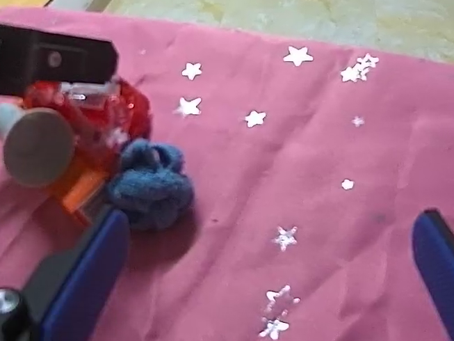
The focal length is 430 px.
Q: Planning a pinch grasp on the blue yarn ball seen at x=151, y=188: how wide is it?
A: The blue yarn ball seen at x=151, y=188: about 3.2 cm.
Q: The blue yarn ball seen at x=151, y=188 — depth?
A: Around 16.0 cm.
